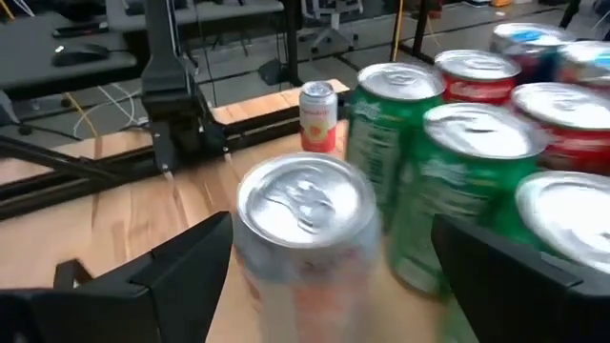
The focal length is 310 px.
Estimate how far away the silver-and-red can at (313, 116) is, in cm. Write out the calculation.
Actual size ~ 6.4 cm
Edge pixels: (300, 116), (336, 116)
Size in the image = 336 - 300 = 36 px
Depth = focal length * actual size / size in the image = 310 * 6.4 / 36 = 55.1 cm
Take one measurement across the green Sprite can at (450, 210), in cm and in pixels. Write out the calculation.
Actual size ~ 12.9 cm
Edge pixels: (418, 289), (495, 106)
Size in the image = sqrt((495 - 418)**2 + (289 - 106)**2) = 199 px
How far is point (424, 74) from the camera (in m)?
0.212
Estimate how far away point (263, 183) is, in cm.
13.9
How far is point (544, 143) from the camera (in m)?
0.154
